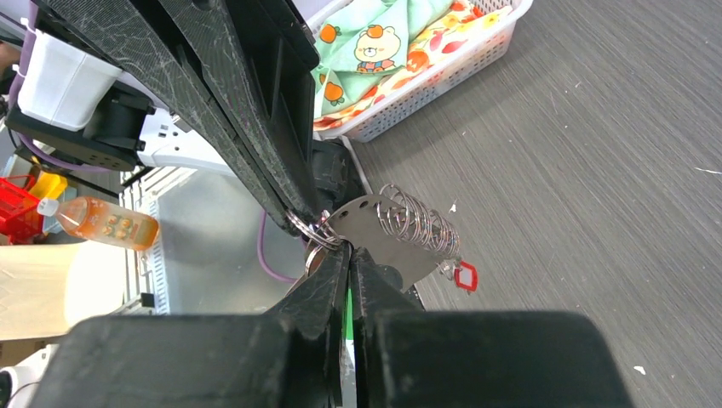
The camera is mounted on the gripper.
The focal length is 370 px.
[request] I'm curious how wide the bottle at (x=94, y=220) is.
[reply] 7.6 centimetres
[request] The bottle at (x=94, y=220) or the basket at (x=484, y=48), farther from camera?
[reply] the bottle
